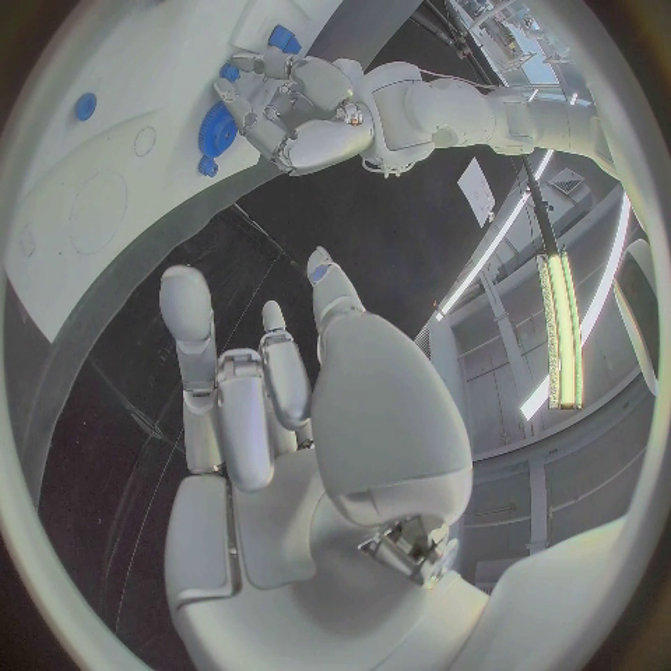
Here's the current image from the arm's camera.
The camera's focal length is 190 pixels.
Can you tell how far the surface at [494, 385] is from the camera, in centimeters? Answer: 200.6 centimeters
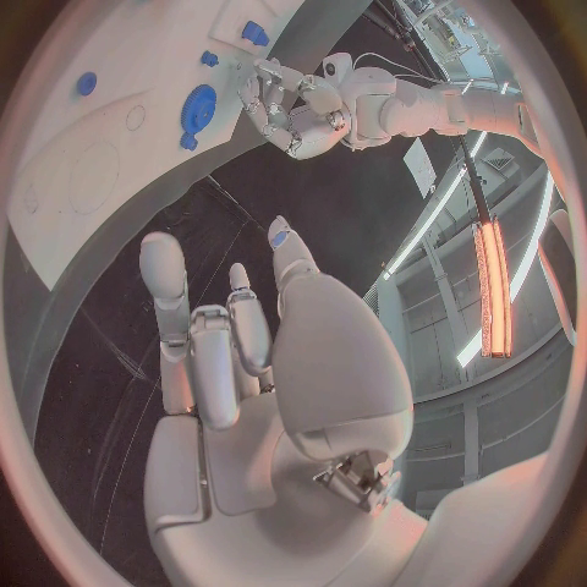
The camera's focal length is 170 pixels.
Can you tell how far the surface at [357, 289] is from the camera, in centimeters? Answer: 113.1 centimeters
